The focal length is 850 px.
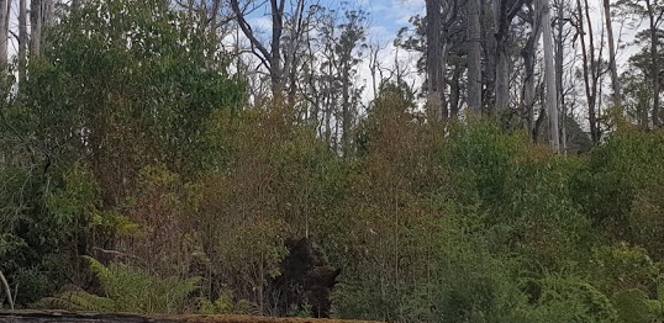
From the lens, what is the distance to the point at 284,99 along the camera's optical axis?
10970mm

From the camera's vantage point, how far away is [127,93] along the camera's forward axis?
10.2m

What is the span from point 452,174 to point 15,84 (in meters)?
5.87

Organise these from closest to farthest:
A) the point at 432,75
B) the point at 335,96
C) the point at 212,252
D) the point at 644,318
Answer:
1. the point at 644,318
2. the point at 212,252
3. the point at 432,75
4. the point at 335,96

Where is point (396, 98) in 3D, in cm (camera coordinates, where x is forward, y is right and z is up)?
(1067, 78, 79)

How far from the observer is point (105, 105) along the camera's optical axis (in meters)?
10.1

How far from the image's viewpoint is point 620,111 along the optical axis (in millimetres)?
13515

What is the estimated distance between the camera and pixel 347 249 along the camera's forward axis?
1013 cm

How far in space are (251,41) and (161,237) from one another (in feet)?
63.4

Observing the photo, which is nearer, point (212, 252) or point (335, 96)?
point (212, 252)

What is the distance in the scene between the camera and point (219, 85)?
10511 millimetres

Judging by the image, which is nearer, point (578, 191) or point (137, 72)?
point (137, 72)

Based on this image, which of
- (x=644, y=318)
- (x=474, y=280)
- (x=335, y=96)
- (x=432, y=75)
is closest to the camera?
(x=474, y=280)

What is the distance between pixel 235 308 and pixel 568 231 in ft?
15.1

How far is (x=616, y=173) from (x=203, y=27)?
19.9 feet

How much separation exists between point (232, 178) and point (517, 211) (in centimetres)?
366

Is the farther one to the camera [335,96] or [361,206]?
[335,96]

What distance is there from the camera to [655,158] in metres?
11.9

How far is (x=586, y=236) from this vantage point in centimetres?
1131

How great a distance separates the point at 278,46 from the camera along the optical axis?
93.2 feet

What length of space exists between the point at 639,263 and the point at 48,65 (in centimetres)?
716

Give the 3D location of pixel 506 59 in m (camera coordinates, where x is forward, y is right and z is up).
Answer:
(23.05, 4.54, 2.68)

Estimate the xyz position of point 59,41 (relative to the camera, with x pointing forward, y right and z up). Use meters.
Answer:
(10.42, -3.43, 1.52)
